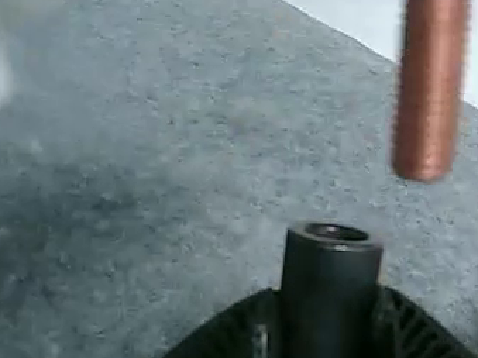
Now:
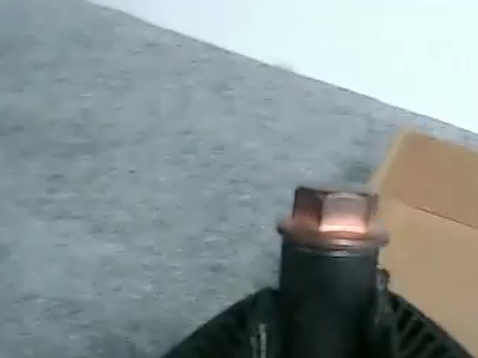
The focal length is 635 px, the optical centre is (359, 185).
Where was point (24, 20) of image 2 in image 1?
[268, 32]
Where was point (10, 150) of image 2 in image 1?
[248, 149]
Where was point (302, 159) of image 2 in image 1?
out of view
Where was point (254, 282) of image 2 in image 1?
[451, 327]
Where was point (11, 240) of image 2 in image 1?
[243, 233]
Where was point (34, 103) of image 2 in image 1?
[270, 110]
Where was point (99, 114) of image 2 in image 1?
[323, 131]
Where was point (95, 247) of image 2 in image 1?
hidden
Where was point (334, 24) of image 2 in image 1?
out of view
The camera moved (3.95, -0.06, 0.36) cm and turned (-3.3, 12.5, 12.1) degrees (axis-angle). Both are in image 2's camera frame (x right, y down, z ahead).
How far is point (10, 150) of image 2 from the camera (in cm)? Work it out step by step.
In image 1: (248, 149)
Lens distortion: small
Corrected for the turn = (248, 149) rotated by (3.3, -12.5, -12.1) degrees = (88, 150)
Disparity in x = 88 - 10 = 78 px
Pixels from centre = 88 - 359 = -271 px
Depth = (focal length × move right - pixels from centre × move ahead) / disparity = (635 × 3.95 - (-271) × 0.36) / 78 = (2508.25 - (-97.56)) / 78 = 2605.81 / 78 = 33.4 cm
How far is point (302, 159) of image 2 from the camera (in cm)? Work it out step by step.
In image 1: out of view, so can't triangulate
Depth by eye ≈ 41.5 cm
